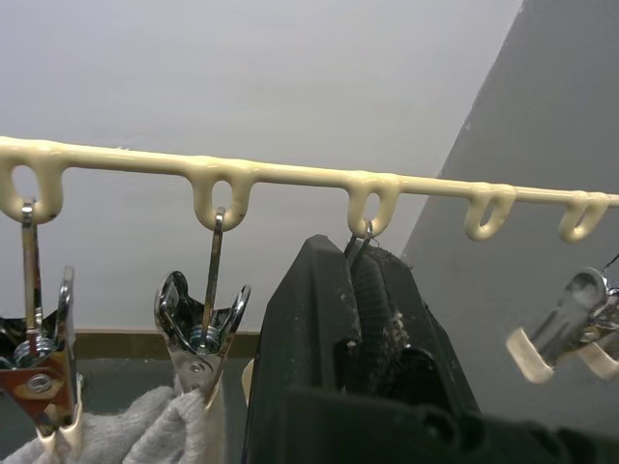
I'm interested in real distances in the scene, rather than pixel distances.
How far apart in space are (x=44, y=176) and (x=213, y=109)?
496 mm

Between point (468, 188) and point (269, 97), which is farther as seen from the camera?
point (269, 97)

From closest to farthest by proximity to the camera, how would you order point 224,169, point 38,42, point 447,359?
point 447,359 → point 224,169 → point 38,42

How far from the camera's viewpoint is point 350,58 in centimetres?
54.2

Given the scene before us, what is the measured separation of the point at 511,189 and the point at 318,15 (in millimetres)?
460

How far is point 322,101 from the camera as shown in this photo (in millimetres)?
577

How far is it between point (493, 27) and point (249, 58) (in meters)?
0.36

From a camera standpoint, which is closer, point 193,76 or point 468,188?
point 468,188

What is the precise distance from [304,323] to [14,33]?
575mm

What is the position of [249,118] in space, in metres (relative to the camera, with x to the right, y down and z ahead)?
(-0.096, -0.174, 0.572)

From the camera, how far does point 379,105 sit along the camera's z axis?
60.3cm

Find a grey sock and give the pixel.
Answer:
(159, 433)

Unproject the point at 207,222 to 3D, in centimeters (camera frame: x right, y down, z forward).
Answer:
(-3.0, -0.3, 10.8)

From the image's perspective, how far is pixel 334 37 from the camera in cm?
51.8

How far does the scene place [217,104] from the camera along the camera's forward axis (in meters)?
0.55

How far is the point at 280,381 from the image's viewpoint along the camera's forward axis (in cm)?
6.0

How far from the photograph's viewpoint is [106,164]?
0.311ft

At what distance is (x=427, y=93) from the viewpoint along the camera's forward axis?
60.7cm
